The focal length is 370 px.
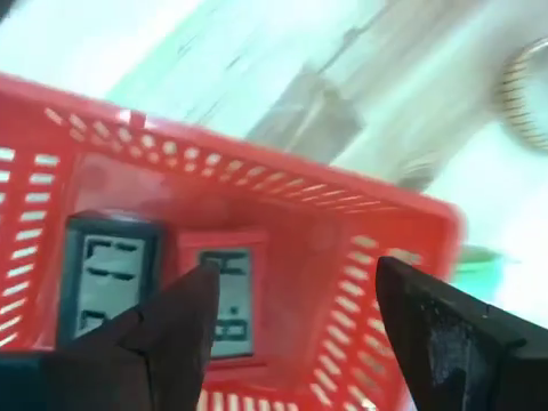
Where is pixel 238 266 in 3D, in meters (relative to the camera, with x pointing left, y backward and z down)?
(0.014, -0.144, 0.024)

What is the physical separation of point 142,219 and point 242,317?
2.17 inches

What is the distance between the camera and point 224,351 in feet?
0.476

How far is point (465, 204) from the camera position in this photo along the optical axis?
184mm

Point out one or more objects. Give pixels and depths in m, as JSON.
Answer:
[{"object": "red bin", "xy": [3, 171], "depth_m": 0.110}]

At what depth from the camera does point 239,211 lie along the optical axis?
0.519 feet

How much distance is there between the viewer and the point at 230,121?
159 millimetres

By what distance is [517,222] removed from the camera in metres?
0.191

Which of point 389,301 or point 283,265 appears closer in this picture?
point 389,301

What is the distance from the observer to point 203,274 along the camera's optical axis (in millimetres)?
92

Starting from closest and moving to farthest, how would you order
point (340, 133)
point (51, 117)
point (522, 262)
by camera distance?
1. point (51, 117)
2. point (340, 133)
3. point (522, 262)

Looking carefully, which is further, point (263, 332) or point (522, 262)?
point (522, 262)

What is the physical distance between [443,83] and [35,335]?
0.209m

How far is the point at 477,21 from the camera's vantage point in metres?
0.178

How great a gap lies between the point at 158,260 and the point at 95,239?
24 millimetres

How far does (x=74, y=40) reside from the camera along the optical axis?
0.144 meters

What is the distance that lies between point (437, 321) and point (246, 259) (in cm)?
8.2

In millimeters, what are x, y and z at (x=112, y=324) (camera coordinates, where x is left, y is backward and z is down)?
(29, -65, 21)
